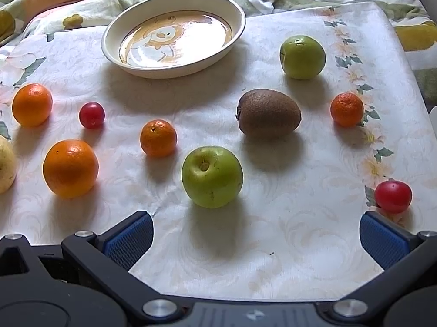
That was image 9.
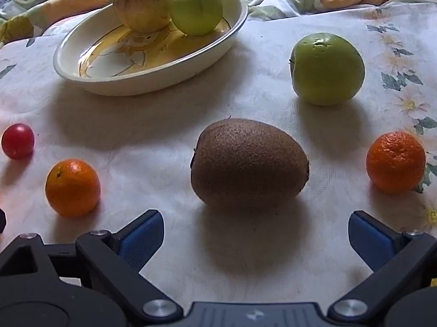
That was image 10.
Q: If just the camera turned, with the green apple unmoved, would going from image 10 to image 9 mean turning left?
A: no
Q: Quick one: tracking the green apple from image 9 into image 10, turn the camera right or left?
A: right
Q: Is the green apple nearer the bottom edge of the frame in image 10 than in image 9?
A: no
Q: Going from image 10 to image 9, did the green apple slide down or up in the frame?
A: down
